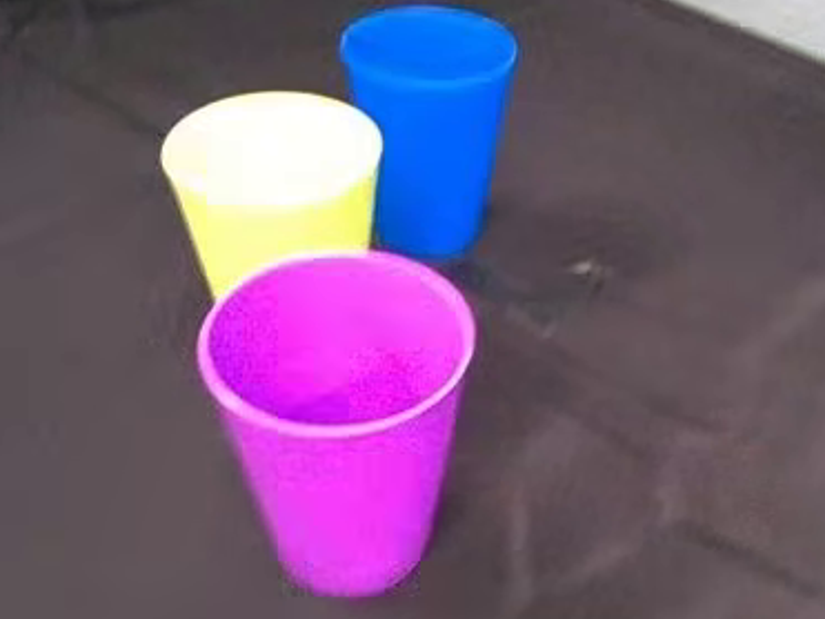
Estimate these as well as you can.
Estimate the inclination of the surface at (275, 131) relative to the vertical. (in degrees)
27
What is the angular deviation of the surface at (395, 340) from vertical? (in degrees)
3
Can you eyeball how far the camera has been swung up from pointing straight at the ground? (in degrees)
49
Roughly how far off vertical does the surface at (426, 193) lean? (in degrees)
6
